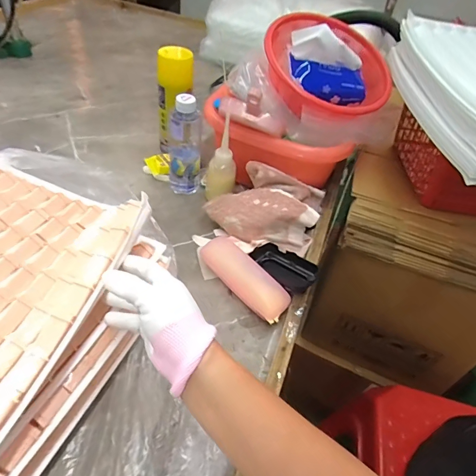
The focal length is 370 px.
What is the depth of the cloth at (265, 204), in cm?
63.4
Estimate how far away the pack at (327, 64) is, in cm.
63.1
